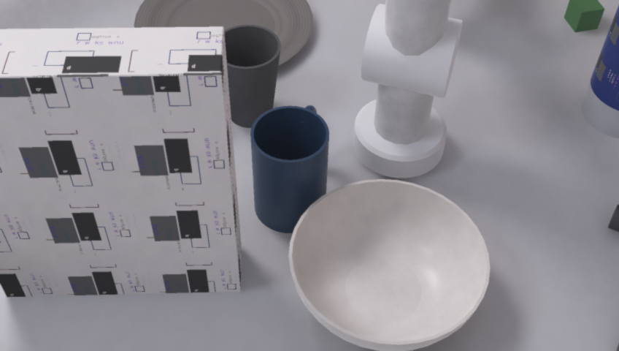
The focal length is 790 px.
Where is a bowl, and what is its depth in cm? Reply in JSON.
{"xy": [388, 264], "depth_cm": 78.9}
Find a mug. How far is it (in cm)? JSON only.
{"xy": [288, 178], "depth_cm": 75.3}
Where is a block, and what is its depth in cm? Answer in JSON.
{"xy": [584, 14], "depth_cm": 102.5}
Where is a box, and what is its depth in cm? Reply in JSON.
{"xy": [117, 162], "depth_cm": 62.3}
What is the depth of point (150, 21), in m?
1.025
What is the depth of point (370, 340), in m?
0.667
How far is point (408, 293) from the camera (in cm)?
76.7
